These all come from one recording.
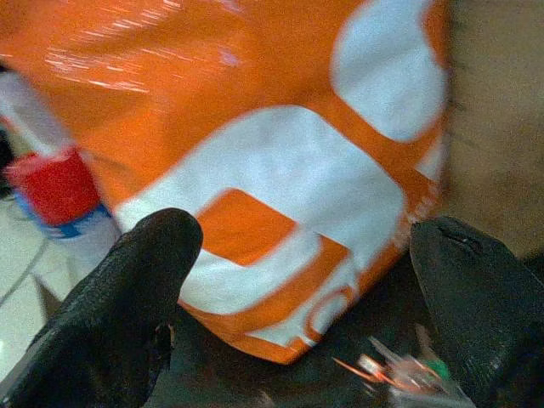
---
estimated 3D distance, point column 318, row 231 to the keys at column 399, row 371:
13.8 cm
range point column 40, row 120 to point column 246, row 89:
12.3 cm
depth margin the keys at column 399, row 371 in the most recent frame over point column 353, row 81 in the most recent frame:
6.7 cm
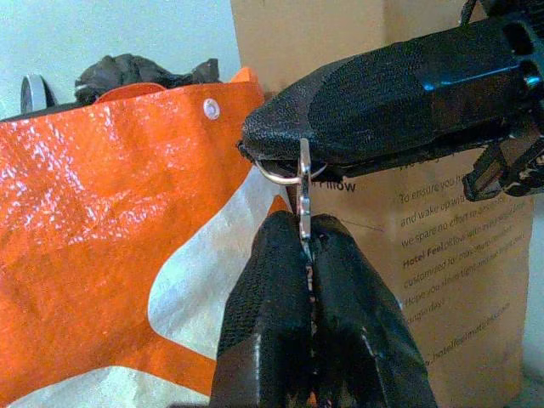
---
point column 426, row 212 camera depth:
21.8 cm
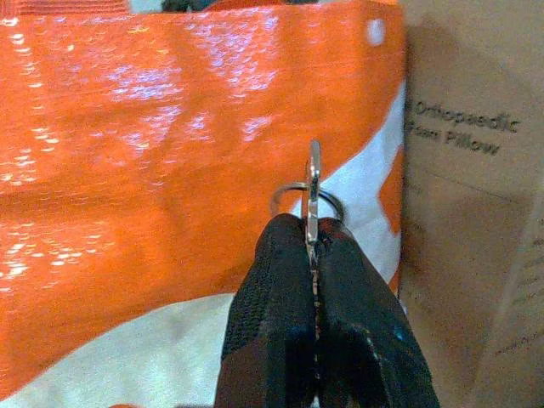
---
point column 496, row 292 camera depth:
21.4 cm
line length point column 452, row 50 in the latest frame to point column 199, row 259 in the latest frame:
18.1 cm
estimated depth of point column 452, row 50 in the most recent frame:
19.7 cm
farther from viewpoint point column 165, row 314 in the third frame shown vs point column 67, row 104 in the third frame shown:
Point column 165, row 314 in the third frame shown
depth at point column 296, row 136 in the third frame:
15.7 cm
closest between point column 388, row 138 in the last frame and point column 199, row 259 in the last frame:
Point column 199, row 259 in the last frame
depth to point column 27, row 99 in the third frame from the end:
19.0 cm
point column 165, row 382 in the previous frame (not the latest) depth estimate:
18.7 cm
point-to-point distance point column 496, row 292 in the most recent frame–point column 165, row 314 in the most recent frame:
19.7 cm
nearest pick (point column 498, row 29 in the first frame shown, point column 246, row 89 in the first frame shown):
Point column 246, row 89 in the first frame shown
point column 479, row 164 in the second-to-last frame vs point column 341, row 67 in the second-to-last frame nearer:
Point column 341, row 67 in the second-to-last frame
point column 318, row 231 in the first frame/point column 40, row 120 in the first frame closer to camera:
Point column 40, row 120 in the first frame
